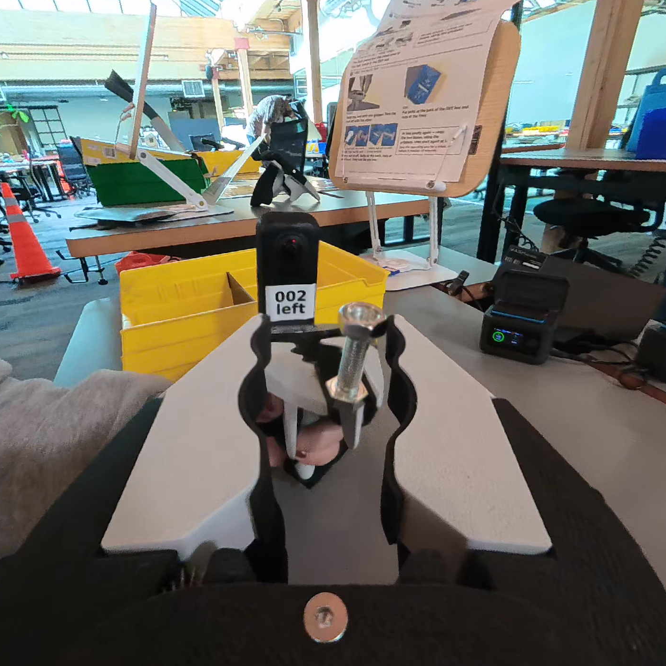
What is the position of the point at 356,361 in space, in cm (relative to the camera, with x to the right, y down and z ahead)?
(0.9, 1.2, 15.0)

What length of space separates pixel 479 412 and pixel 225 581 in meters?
0.063

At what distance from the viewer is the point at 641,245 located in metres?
3.118

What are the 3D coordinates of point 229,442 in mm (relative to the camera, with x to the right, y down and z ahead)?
(-22, 24, 80)

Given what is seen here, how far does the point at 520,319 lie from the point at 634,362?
13.5 cm

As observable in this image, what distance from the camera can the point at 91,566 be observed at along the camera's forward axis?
58 mm

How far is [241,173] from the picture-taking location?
1823 millimetres

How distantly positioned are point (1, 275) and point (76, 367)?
148.52 inches

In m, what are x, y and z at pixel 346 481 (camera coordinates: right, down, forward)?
(0.011, 0.121, 0.304)

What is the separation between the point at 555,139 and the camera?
4.446 metres

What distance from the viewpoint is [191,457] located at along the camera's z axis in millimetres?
77

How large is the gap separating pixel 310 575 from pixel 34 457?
0.210 metres

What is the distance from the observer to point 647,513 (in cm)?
26.6

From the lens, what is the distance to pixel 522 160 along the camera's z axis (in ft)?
6.367

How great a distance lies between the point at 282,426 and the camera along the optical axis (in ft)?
0.789

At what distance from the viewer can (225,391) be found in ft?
0.313
